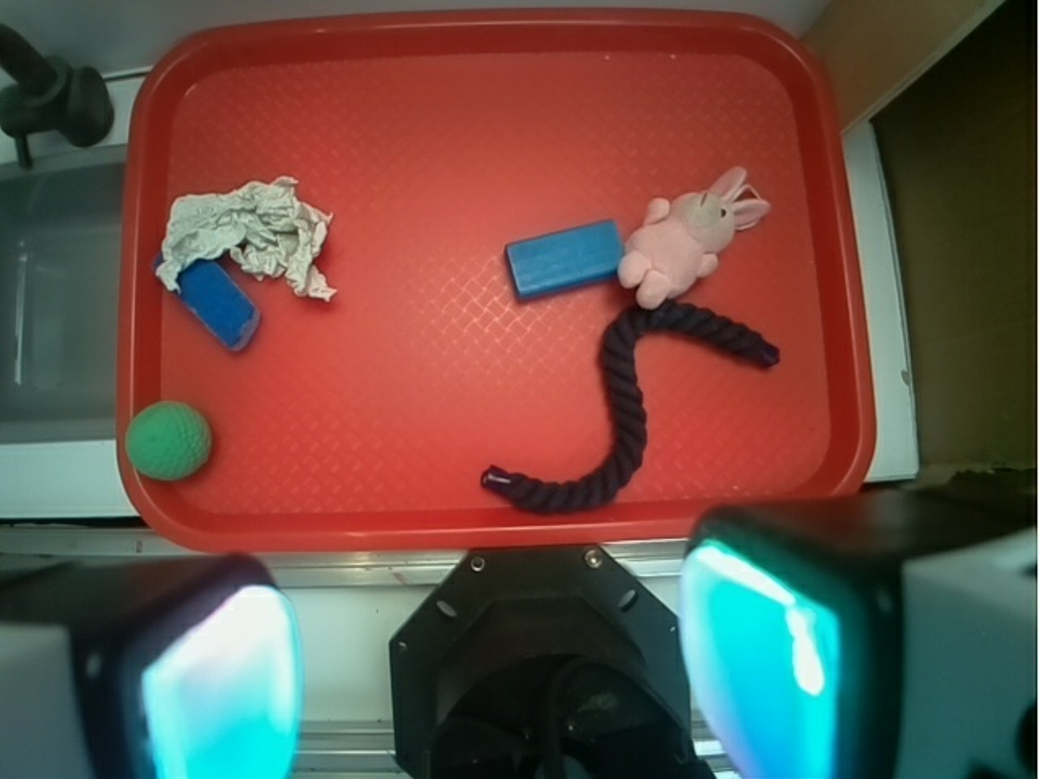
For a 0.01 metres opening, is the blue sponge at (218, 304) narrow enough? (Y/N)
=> N
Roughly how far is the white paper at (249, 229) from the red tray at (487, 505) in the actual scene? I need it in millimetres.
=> approximately 216 millimetres
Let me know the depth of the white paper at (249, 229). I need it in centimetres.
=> approximately 31.2 centimetres
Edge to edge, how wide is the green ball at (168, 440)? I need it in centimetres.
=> approximately 4.7 centimetres
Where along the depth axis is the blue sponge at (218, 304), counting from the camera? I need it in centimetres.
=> approximately 30.9 centimetres
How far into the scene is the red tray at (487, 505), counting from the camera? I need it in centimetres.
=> approximately 31.3 centimetres
